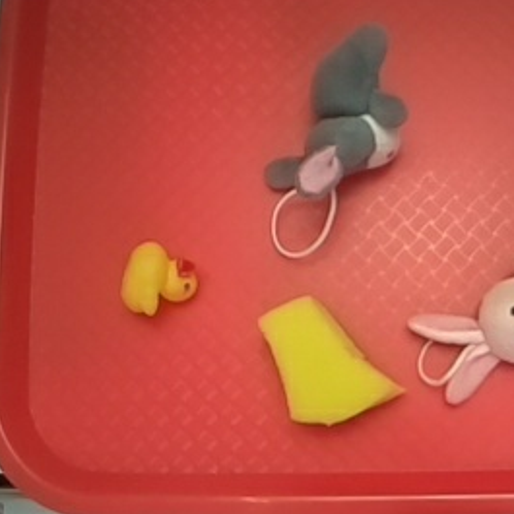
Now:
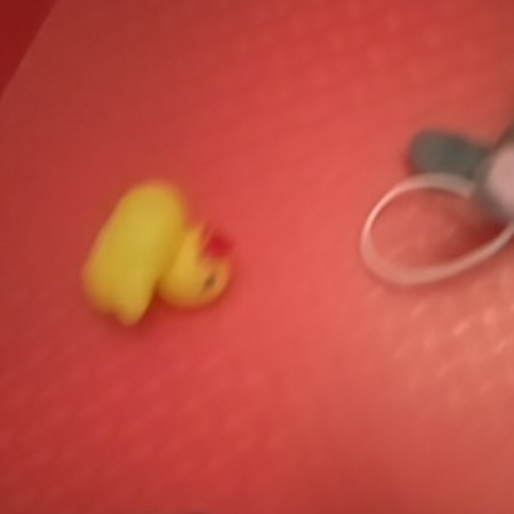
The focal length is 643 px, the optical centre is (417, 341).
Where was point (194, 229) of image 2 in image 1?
[173, 260]
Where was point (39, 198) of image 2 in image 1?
[83, 281]
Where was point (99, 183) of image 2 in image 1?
[110, 259]
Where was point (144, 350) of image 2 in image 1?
[173, 332]
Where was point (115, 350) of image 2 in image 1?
[158, 339]
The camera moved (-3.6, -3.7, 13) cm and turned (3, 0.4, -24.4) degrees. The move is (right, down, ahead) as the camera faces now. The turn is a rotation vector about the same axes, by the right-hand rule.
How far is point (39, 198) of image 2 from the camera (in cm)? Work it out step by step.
Same point in image 1: (83, 281)
Lens distortion: too large to triangulate
Estimated depth ~ 15.9 cm
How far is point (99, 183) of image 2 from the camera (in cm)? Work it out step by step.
Same point in image 1: (110, 259)
Lens distortion: too large to triangulate
Estimated depth ~ 16.1 cm
